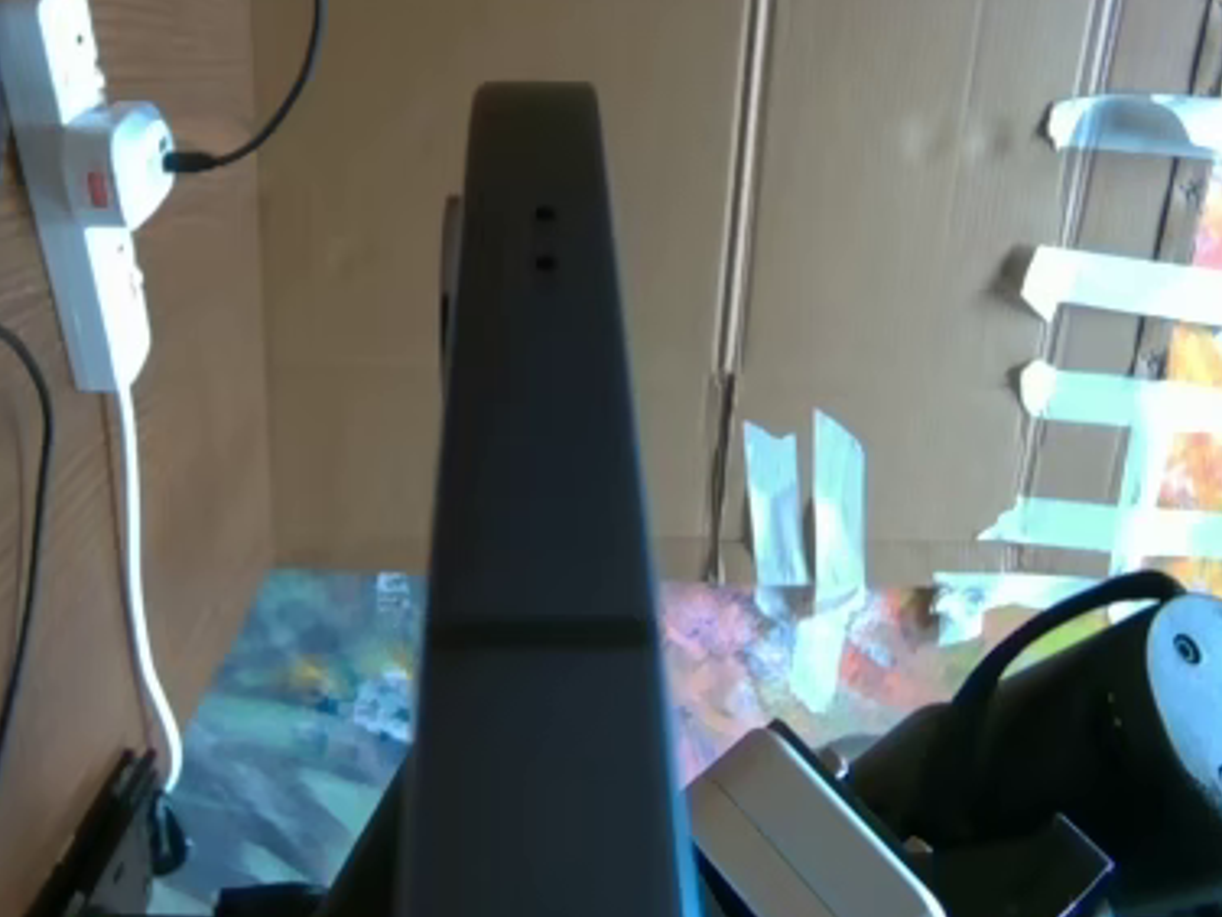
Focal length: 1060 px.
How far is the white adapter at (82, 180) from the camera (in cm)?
49.4
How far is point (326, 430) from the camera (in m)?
1.03
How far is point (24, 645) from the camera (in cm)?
51.2
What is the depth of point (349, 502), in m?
1.06
